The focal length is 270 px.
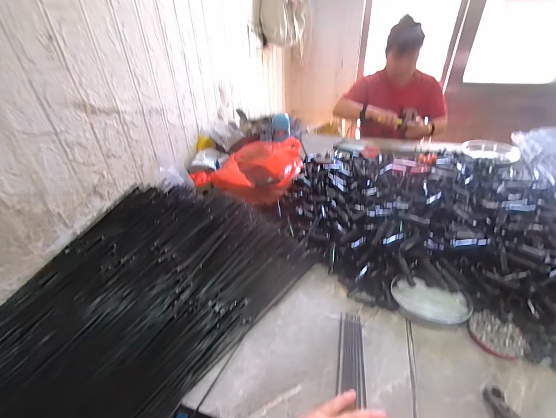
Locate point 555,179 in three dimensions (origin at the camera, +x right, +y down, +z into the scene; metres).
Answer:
(0.819, -0.087, 0.803)

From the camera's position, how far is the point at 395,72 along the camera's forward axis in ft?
4.168

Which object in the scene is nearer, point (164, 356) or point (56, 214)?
point (164, 356)

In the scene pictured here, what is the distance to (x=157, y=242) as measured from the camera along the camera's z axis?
0.555 meters

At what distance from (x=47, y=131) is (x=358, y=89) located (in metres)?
1.225

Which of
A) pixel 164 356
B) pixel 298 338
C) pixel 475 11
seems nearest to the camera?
pixel 164 356

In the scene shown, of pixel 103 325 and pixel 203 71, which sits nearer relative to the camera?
pixel 103 325

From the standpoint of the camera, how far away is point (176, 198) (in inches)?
27.38

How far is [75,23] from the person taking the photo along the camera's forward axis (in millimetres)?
514

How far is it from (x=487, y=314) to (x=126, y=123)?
2.805ft

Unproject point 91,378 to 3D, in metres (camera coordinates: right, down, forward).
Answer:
(-0.263, 0.238, 0.383)

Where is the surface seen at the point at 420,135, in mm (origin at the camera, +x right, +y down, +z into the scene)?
(681, -352, 1298)

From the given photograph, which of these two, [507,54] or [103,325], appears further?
[507,54]

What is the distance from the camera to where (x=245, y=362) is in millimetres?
437

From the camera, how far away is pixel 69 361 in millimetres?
399

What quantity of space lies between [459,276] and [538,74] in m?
1.809

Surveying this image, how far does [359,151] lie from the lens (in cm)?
108.3

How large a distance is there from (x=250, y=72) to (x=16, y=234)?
107.1 centimetres

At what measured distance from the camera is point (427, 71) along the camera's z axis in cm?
175.2

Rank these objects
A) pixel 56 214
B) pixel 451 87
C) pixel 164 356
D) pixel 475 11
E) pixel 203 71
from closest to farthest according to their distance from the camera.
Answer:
pixel 164 356 < pixel 56 214 < pixel 203 71 < pixel 475 11 < pixel 451 87

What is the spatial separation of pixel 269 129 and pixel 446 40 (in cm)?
137.7

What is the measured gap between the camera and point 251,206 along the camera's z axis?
0.675 m

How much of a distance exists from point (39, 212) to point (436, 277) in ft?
2.504
